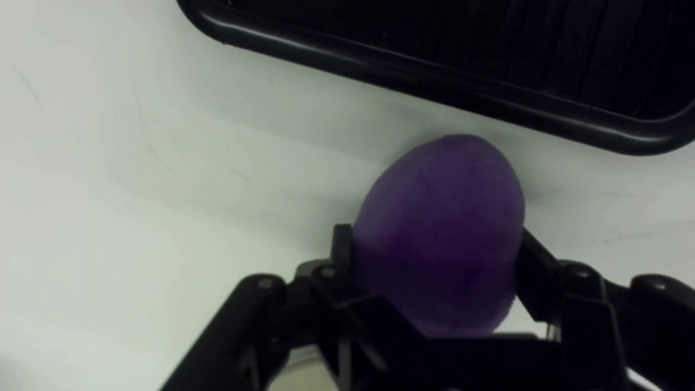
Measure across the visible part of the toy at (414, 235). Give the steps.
True size ≈ 6.1 cm
Edges: (354, 235), (521, 235)
Size in pixels = 521 − 354 = 167 px
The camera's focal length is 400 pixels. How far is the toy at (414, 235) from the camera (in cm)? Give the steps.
Depth = focal length × true size ÷ size in pixels = 400 × 6.1 ÷ 167 = 14.6 cm
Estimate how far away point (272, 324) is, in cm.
10.7
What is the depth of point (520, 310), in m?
0.192
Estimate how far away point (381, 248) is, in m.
0.146
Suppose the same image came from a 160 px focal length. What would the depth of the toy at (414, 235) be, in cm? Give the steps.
Depth = focal length × true size ÷ size in pixels = 160 × 6.1 ÷ 167 = 5.8 cm
